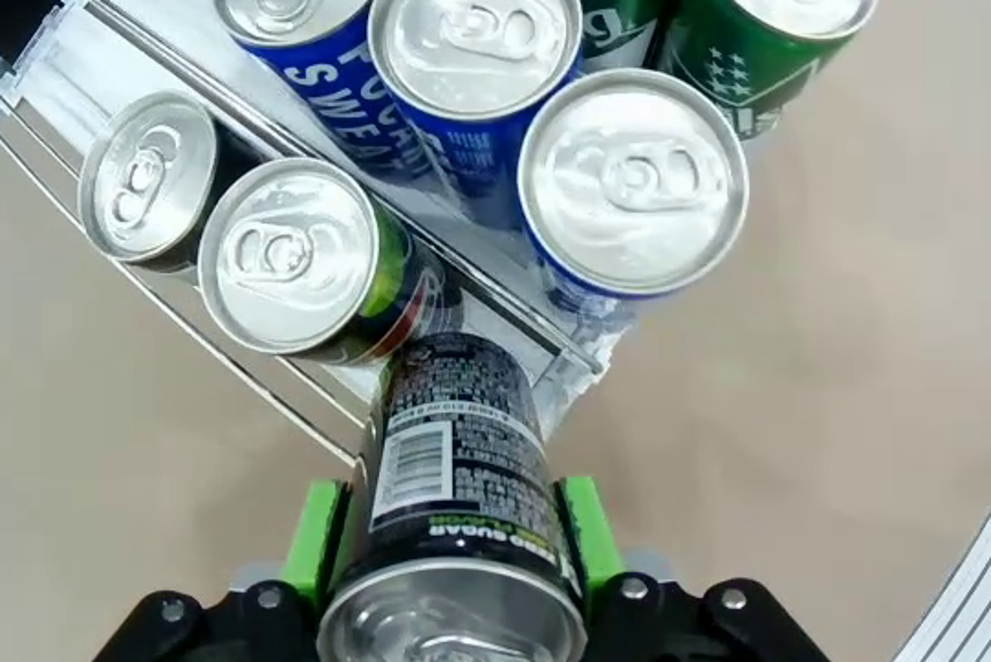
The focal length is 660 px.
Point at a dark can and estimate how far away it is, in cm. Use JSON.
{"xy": [312, 272], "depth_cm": 15.4}
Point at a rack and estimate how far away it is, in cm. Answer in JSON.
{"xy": [129, 26], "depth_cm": 32.0}
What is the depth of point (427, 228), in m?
0.287
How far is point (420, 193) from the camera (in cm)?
28.6
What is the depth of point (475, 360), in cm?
17.2
